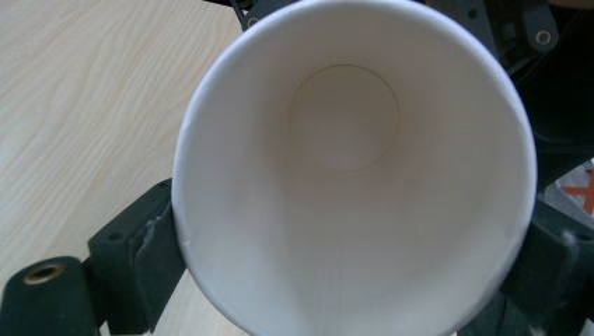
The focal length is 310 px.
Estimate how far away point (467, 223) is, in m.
0.082
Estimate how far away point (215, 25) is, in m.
0.389
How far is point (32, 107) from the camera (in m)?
0.267
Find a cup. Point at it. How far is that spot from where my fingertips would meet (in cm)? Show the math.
Where the fingertips would meet: at (323, 188), depth ≈ 11.4 cm
Cup: at (350, 174), depth ≈ 14.7 cm
Forward = object depth − fingertip depth = 14.7 − 11.4 = 3.3 cm
Right of the fingertips ≈ 1.6 cm
Down from the fingertips ≈ -0.5 cm
Total distance = √(forward² + right² + down²) = √(3.3² + 1.6² + (-0.5)²) = 3.7 cm
